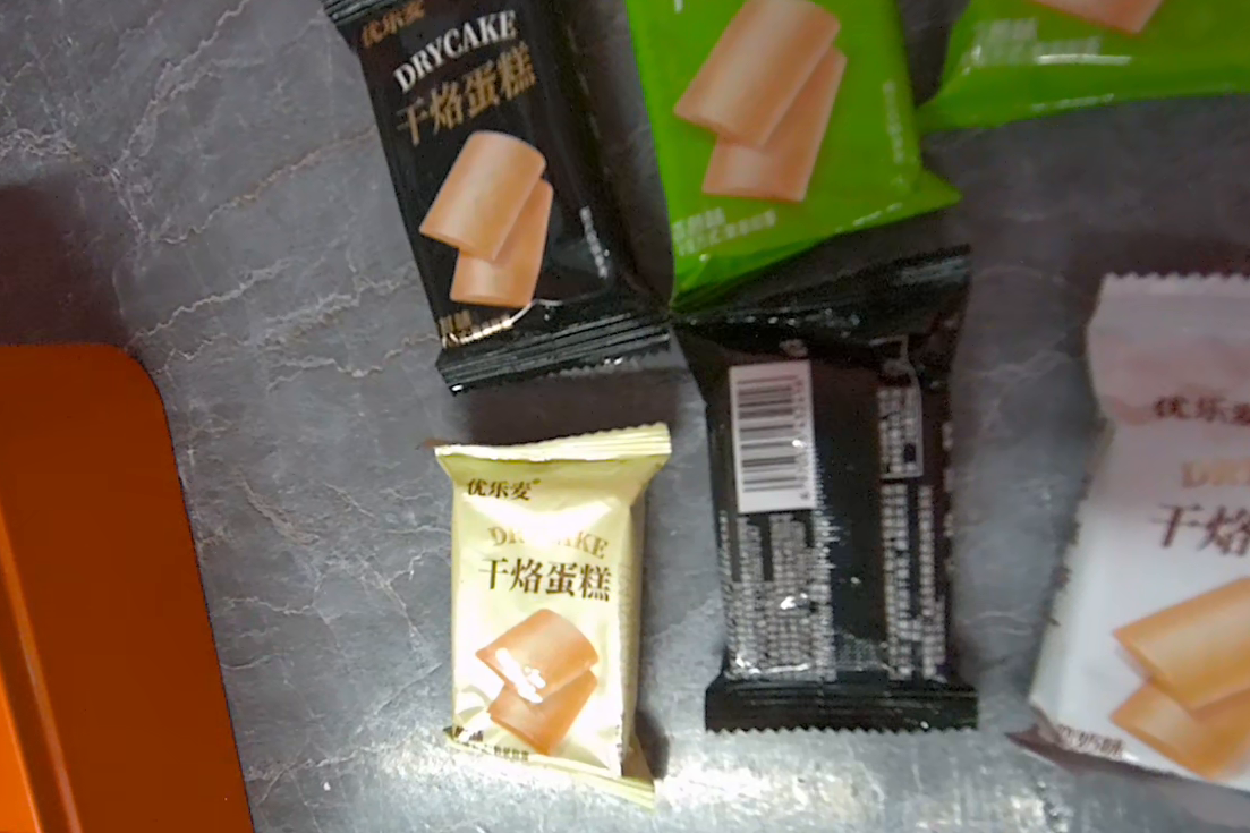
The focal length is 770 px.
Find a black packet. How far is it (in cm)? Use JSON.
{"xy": [822, 370], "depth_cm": 14.4}
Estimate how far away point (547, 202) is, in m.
0.153
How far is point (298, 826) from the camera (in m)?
0.231
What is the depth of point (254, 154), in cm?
18.9
